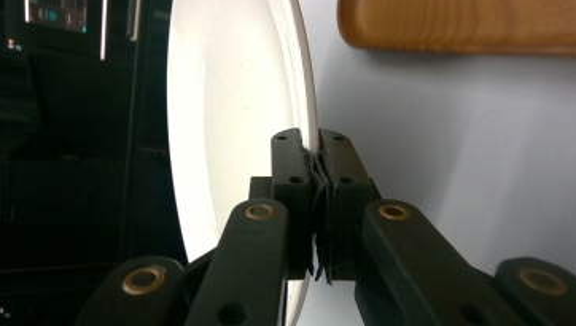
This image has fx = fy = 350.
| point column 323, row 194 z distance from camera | 0.09 meters |
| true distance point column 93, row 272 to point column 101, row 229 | 0.28 meters |
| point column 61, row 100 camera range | 1.52 meters |
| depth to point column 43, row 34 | 1.34 meters |
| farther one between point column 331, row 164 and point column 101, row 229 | point column 101, row 229 |
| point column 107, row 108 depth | 1.59 meters |
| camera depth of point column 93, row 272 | 1.27 meters |
